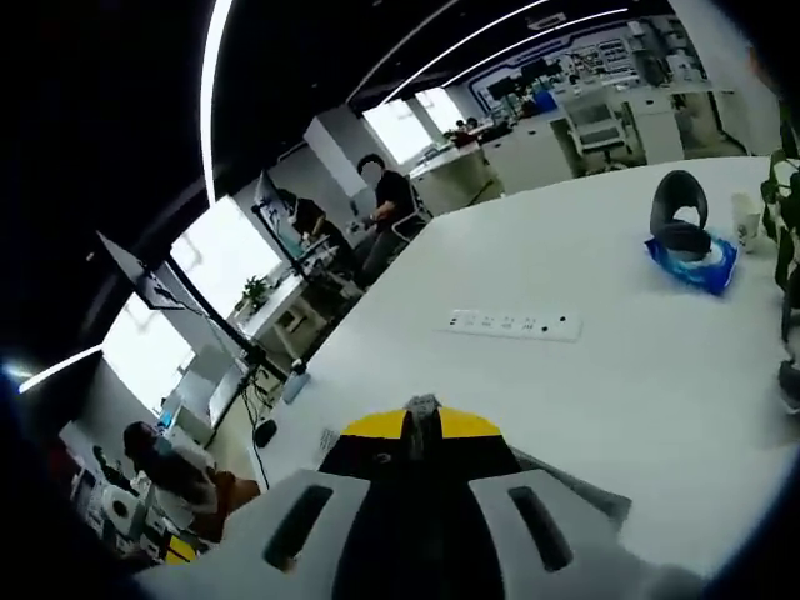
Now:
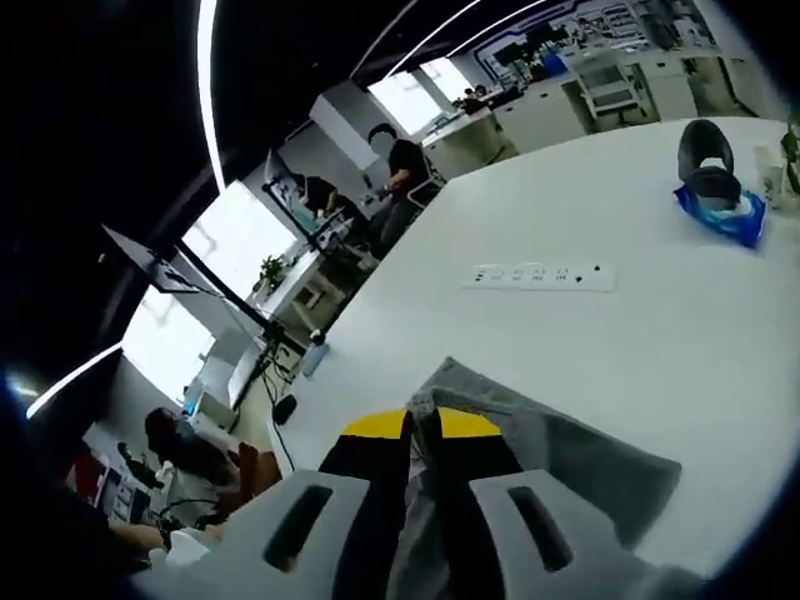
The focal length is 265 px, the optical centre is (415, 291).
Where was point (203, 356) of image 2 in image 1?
[181, 370]
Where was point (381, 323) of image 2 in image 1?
[360, 358]
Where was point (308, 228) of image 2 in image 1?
[293, 253]
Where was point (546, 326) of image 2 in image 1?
[512, 372]
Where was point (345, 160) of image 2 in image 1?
[335, 185]
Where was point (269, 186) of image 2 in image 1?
[258, 208]
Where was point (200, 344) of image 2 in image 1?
[180, 356]
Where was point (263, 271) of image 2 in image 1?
[246, 291]
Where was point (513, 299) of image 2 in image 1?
[483, 344]
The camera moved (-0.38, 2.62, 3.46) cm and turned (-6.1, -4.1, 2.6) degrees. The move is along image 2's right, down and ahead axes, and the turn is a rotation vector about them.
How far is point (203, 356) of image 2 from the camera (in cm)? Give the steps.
In image 1: (181, 370)
Lens distortion: too large to triangulate
Depth by eye ≈ 321.5 cm
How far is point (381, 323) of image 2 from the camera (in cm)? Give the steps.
In image 1: (360, 358)
Lens distortion: small
With the camera's turn undone = (360, 358) rotated by (6.1, 4.1, -2.6) degrees = (383, 330)
Parallax in y = 330 − 323 = 7 px, too small to triangulate
Depth by eye ≈ 61.9 cm
